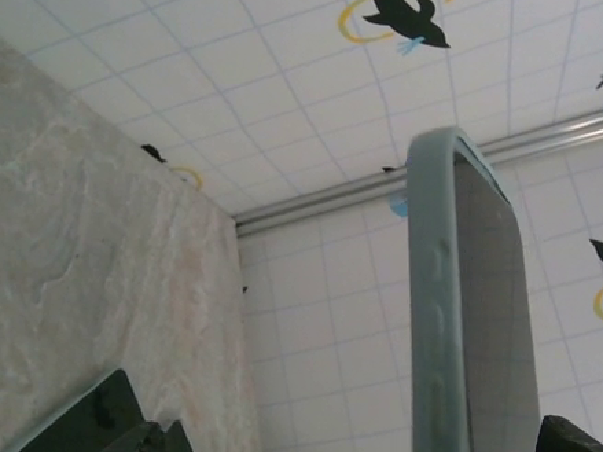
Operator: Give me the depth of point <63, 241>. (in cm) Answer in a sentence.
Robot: The distance between the lens and point <63, 241> is 48.4 centimetres.
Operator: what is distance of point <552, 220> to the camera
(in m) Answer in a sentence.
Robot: Seen from the camera, point <552, 220> lies at a depth of 0.771 metres.
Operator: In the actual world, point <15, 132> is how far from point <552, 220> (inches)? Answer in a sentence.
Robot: distance from point <15, 132> to point <552, 220> is roughly 26.9 inches
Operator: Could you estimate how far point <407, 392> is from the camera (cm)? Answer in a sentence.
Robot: From where the picture was taken, point <407, 392> is about 76.3 centimetres away.
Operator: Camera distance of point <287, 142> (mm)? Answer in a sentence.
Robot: In camera coordinates, point <287, 142> has a depth of 738 millimetres.
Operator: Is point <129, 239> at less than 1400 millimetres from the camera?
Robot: yes
